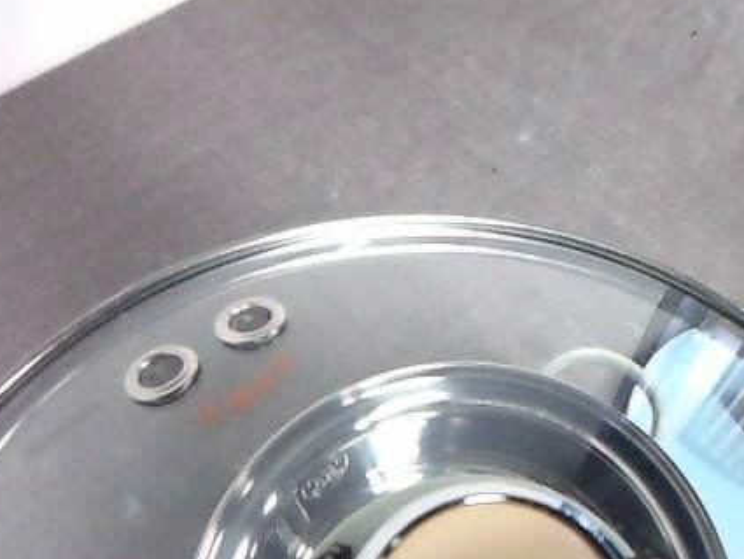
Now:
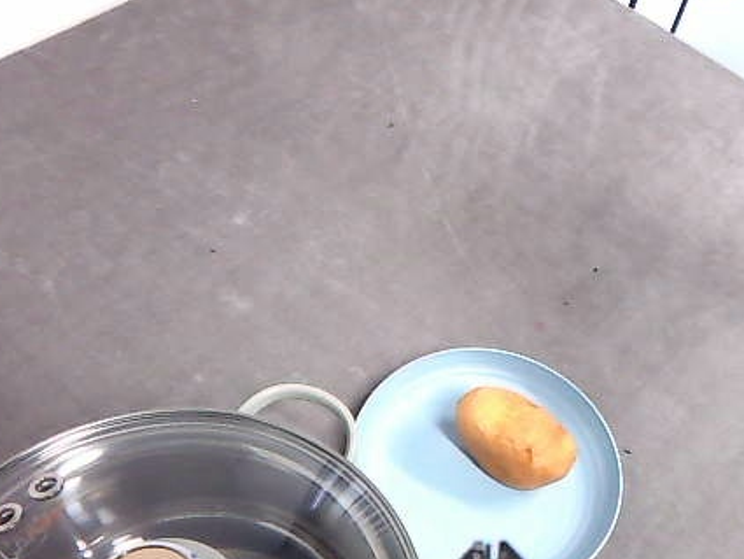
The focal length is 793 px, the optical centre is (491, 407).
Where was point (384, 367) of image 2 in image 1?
[665, 322]
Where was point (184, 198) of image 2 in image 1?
[469, 109]
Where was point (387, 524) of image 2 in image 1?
[702, 523]
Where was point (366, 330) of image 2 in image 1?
hidden
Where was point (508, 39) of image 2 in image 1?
out of view
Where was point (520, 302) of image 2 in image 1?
out of view
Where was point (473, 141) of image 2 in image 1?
out of view
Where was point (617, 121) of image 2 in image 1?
out of view
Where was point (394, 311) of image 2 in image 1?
[682, 254]
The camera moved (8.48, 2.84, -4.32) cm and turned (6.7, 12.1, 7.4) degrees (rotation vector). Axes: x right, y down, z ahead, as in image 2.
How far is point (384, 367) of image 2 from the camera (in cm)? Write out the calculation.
In image 1: (665, 322)
Lens distortion: small
Without the rotation = (665, 322) rotated by (-6.7, -12.1, -7.4) degrees = (488, 406)
Shift in x = 488 − 384 = 104 px
Pixels from centre = 488 − 491 = -3 px
Depth = (focal length × move right − pixels from centre × move ahead) ÷ shift = (793 × 8.48 − (-3) × (-4.32)) ÷ 104 = (6724.64 − 12.96) ÷ 104 = 6711.68 ÷ 104 = 64.5 cm
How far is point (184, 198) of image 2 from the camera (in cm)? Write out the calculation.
In image 1: (469, 109)
Lens distortion: small
Without the rotation = (469, 109) rotated by (-6.7, -12.1, -7.4) degrees = (269, 219)
Shift in x = 269 − 184 = 85 px
Pixels from centre = 269 − 491 = -222 px
Depth = (focal length × move right − pixels from centre × move ahead) ÷ shift = (793 × 8.48 − (-222) × (-4.32)) ÷ 85 = (6724.64 − 959.04) ÷ 85 = 5765.6 ÷ 85 = 67.8 cm
